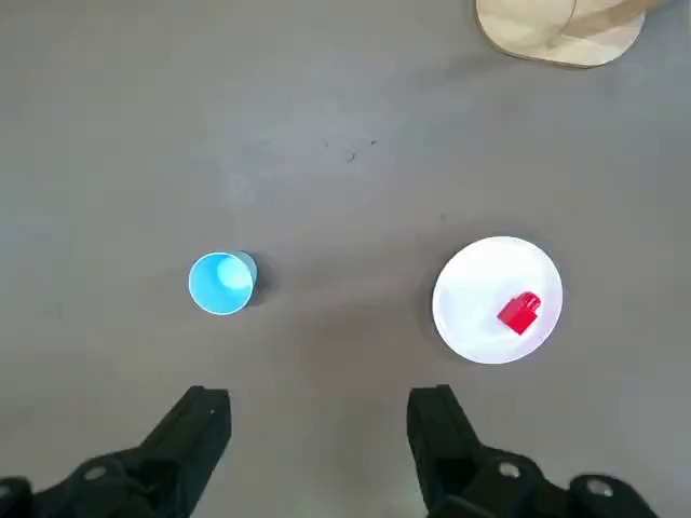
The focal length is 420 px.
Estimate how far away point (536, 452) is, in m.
0.648
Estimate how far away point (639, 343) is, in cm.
61.9
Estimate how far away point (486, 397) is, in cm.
62.6
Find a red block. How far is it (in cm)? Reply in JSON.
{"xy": [519, 313], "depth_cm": 57.6}
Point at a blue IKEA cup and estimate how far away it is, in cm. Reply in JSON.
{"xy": [221, 275], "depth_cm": 57.0}
